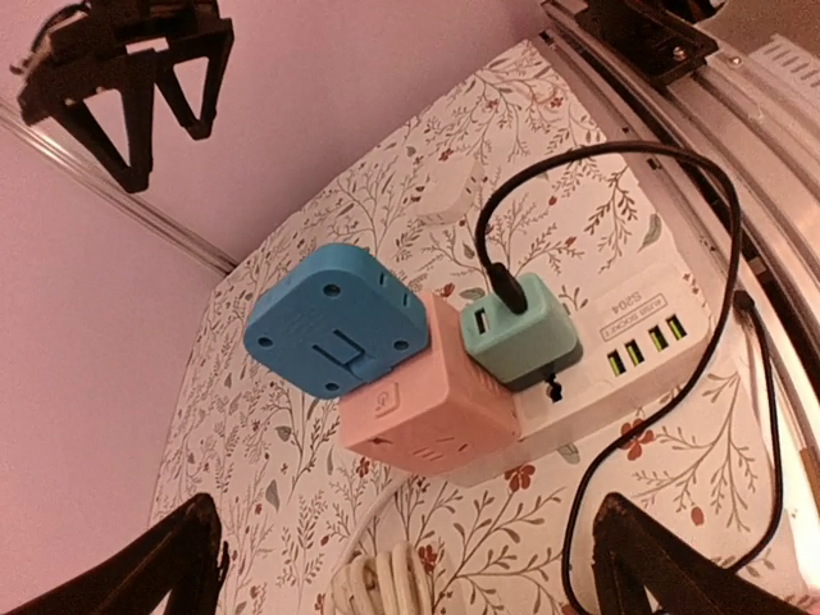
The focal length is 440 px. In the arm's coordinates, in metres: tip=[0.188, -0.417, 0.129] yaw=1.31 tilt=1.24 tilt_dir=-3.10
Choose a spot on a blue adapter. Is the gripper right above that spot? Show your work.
Blue adapter: at (336, 322)
Spot straight below the gripper: (586, 550)
Gap right in the image ~ -0.033 m
Gap up in the image ~ 0.076 m
Image right, in the arm's axes = (cos(yaw), sin(yaw)) = (cos(1.31), sin(1.31)) = (0.258, 0.966)
Image up, in the arm's axes = (-sin(yaw), cos(yaw)) = (-0.966, 0.258)
Move = gap right * image right + gap up * image up = -0.033 * (0.258, 0.966) + 0.076 * (-0.966, 0.258) = (-0.082, -0.012) m
Goal = tip + move = (0.188, -0.417) + (-0.082, -0.012) = (0.106, -0.429) m
Length of the move = sqrt((-0.082)**2 + (-0.012)**2) = 0.083 m
Lined up (within 0.02 m)? 0.083 >= 0.02, so no
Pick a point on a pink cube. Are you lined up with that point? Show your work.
Pink cube: at (417, 415)
Spot straight below the gripper: (586, 550)
Gap right in the image ~ -0.027 m
Gap up in the image ~ 0.051 m
Image right, in the arm's axes = (cos(yaw), sin(yaw)) = (cos(1.31), sin(1.31)) = (0.258, 0.966)
Image up, in the arm's axes = (-sin(yaw), cos(yaw)) = (-0.966, 0.258)
Move = gap right * image right + gap up * image up = -0.027 * (0.258, 0.966) + 0.051 * (-0.966, 0.258) = (-0.056, -0.013) m
Goal = tip + move = (0.188, -0.417) + (-0.056, -0.013) = (0.132, -0.430) m
Length of the move = sqrt((-0.056)**2 + (-0.013)**2) = 0.057 m
Lined up (within 0.02 m)? 0.057 >= 0.02, so no
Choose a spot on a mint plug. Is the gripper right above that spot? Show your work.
Mint plug: at (519, 336)
Spot straight below the gripper: (586, 550)
Gap right in the image ~ 0.012 m (as if seen from straight overhead; perspective puts the point's pixel left of the landing spot)
Gap up in the image ~ 0.079 m
Image right, in the arm's axes = (cos(yaw), sin(yaw)) = (cos(1.31), sin(1.31)) = (0.258, 0.966)
Image up, in the arm's axes = (-sin(yaw), cos(yaw)) = (-0.966, 0.258)
Move = gap right * image right + gap up * image up = 0.012 * (0.258, 0.966) + 0.079 * (-0.966, 0.258) = (-0.073, 0.032) m
Goal = tip + move = (0.188, -0.417) + (-0.073, 0.032) = (0.115, -0.385) m
Length of the move = sqrt((-0.073)**2 + 0.032**2) = 0.080 m
Lined up (within 0.02 m)? 0.080 >= 0.02, so no
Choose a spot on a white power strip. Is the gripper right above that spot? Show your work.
White power strip: at (628, 352)
Spot straight below the gripper: (586, 550)
Gap right in the image ~ 0.045 m
Gap up in the image ~ 0.075 m
Image right, in the arm's axes = (cos(yaw), sin(yaw)) = (cos(1.31), sin(1.31)) = (0.258, 0.966)
Image up, in the arm's axes = (-sin(yaw), cos(yaw)) = (-0.966, 0.258)
Move = gap right * image right + gap up * image up = 0.045 * (0.258, 0.966) + 0.075 * (-0.966, 0.258) = (-0.061, 0.063) m
Goal = tip + move = (0.188, -0.417) + (-0.061, 0.063) = (0.127, -0.354) m
Length of the move = sqrt((-0.061)**2 + 0.063**2) = 0.088 m
Lined up (within 0.02 m)? 0.088 >= 0.02, so no
